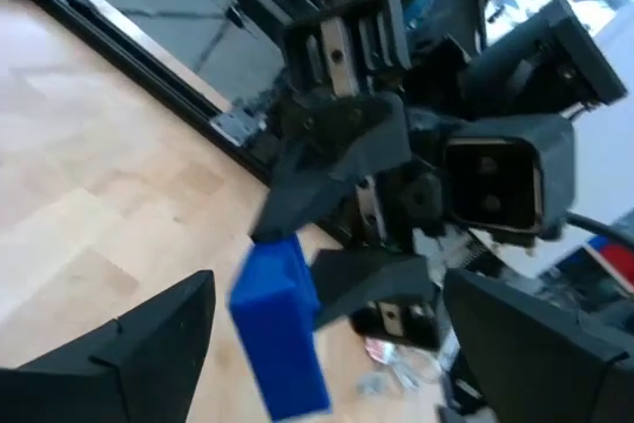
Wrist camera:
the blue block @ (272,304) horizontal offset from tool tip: 1.5 centimeters to the left
